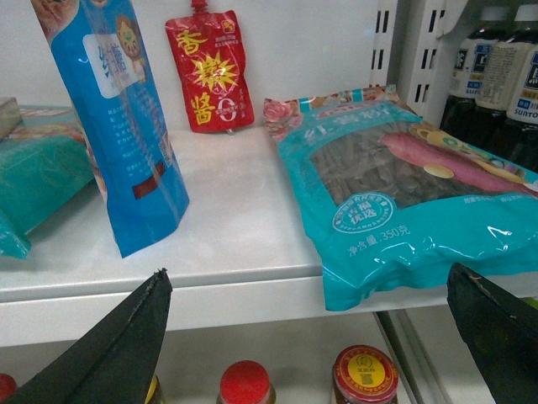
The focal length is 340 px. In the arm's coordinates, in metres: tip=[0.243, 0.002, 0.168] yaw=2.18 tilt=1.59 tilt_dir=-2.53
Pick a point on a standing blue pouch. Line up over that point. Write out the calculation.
Standing blue pouch: at (118, 127)
Going straight down, the gripper lands: below the image
Error right in the image: about -0.104 m
Error up in the image: about 0.130 m
Image right, in the arm's axes = (cos(yaw), sin(yaw)) = (cos(2.18), sin(2.18)) = (-0.572, 0.820)
Image up, in the arm's axes = (-sin(yaw), cos(yaw)) = (-0.820, -0.572)
Move = error right * image right + error up * image up = -0.104 * (-0.572, 0.820) + 0.130 * (-0.820, -0.572) = (-0.047, -0.160) m
New position = tip + move = (0.243, 0.002) + (-0.047, -0.160) = (0.196, -0.158) m
Length of the move = sqrt((-0.047)^2 + (-0.160)^2) = 0.167 m
Lined up before the move (within 0.02 m)? 0.167 >= 0.02, so no
